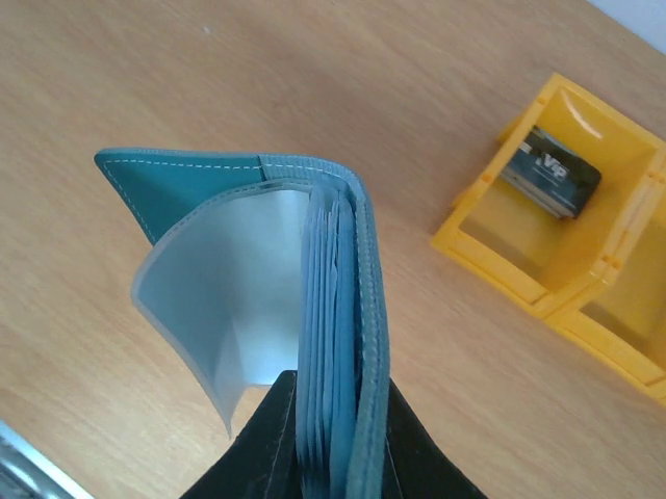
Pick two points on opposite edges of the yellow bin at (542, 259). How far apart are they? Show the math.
Physical span ≈ 18.2 cm
Opposite edges: (500, 290), (621, 114)
Span in the image = √((621 - 500)² + (290 - 114)²) = 214 px
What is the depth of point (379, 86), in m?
0.421
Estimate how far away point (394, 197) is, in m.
0.400
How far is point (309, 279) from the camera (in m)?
0.089
